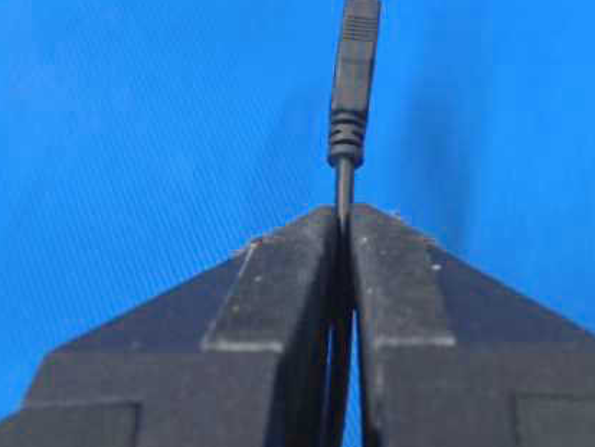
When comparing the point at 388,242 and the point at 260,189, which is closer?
the point at 388,242

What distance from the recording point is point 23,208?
0.201m

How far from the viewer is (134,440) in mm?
71

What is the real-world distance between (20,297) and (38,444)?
0.128m

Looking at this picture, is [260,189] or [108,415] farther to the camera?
[260,189]

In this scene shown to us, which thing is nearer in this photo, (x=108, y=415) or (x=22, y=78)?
(x=108, y=415)

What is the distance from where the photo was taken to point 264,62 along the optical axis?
21.4 cm

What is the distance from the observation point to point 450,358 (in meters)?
0.080

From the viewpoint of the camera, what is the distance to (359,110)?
0.540 feet

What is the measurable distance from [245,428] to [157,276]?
0.125 meters

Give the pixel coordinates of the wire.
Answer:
(355, 72)

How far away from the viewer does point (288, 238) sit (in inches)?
4.98

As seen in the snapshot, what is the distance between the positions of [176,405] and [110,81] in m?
0.149

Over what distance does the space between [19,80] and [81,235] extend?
0.042m

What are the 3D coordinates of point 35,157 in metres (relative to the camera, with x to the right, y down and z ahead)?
(-0.057, -0.014, 0.205)

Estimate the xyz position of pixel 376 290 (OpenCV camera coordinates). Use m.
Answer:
(0.008, 0.007, 0.100)

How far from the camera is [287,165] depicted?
0.203 meters

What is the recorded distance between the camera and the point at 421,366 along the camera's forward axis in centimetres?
7.9
